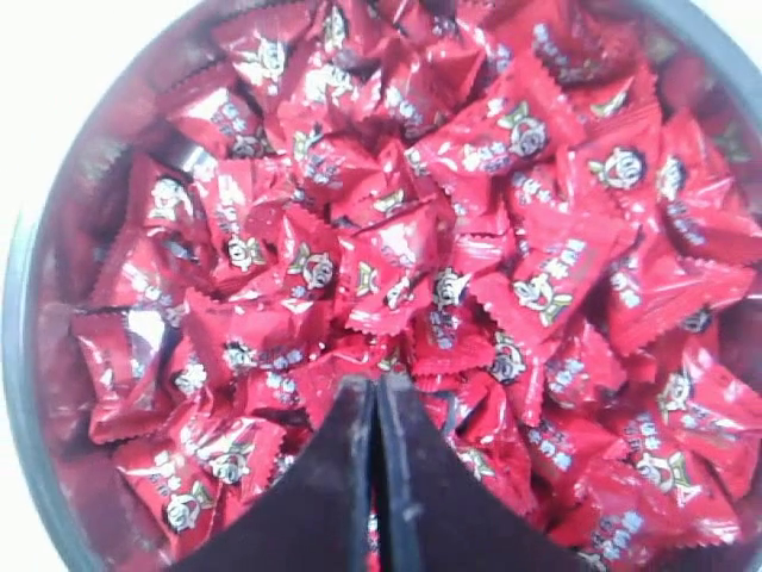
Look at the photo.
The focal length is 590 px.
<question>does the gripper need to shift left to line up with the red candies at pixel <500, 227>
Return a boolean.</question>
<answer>false</answer>
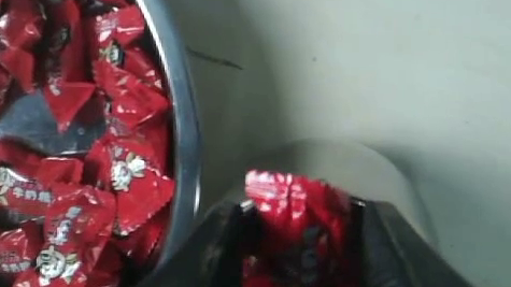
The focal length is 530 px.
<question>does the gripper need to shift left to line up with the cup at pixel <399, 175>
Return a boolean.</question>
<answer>false</answer>
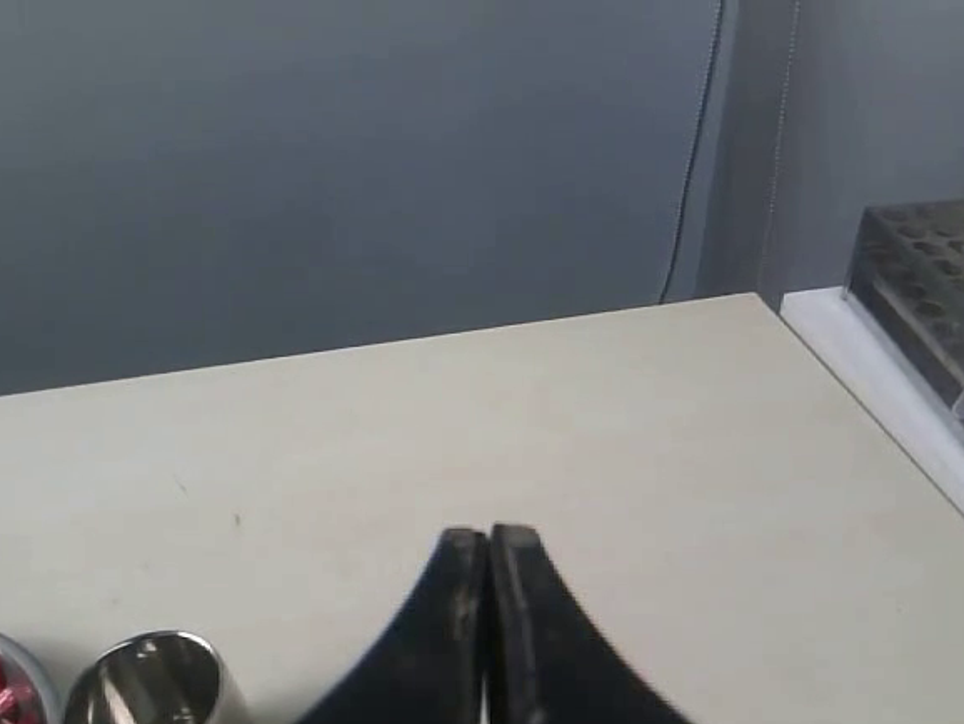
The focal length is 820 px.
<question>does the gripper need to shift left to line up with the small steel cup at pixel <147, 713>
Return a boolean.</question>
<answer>true</answer>
